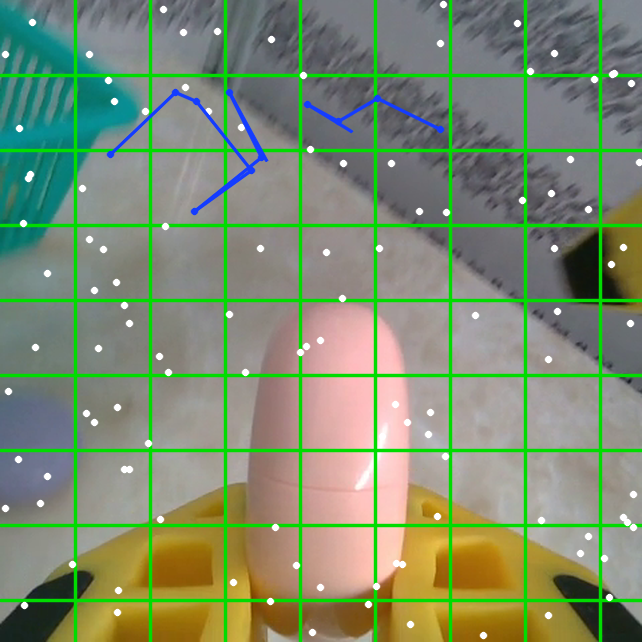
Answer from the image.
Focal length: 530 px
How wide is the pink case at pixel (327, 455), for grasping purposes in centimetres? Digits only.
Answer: 1.9
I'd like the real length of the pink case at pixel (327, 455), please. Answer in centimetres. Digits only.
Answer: 3.6
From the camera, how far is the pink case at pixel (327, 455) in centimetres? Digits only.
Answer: 5.8
